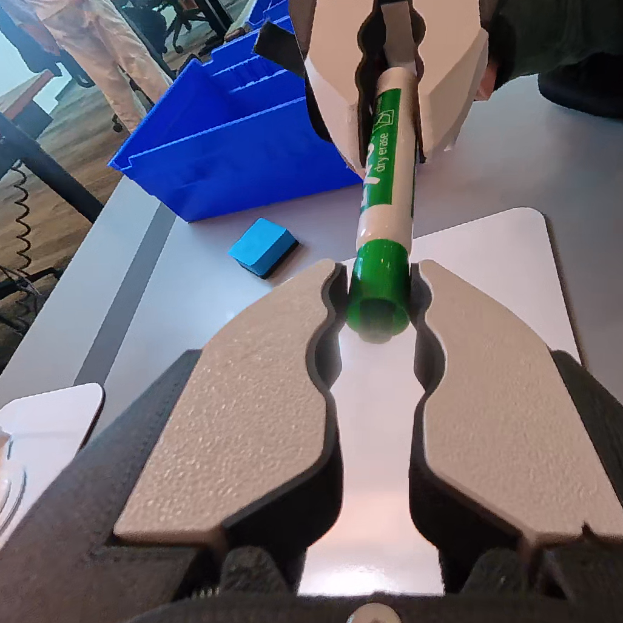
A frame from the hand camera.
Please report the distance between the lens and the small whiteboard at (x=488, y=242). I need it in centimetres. The camera is 34 cm from the small whiteboard at (x=488, y=242).
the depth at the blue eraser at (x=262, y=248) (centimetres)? Maybe 45 cm.
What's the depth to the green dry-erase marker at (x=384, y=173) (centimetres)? About 15 cm from the camera.
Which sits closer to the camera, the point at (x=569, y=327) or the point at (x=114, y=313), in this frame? The point at (x=569, y=327) sits closer.
